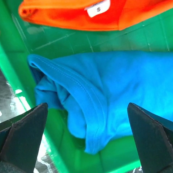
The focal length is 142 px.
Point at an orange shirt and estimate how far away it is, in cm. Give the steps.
Pixel: (80, 14)
Edge pixels: (19, 15), (156, 15)
Apparent size = 156 - 19 = 137 px
Physical size ≈ 14.6 cm
Depth = focal length × physical size / apparent size = 142 × 14.6 / 137 = 15.1 cm
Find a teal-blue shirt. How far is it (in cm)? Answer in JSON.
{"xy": [123, 89], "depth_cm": 16.5}
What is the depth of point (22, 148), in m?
0.09
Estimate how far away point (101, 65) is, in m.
0.17
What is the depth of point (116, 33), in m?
0.20
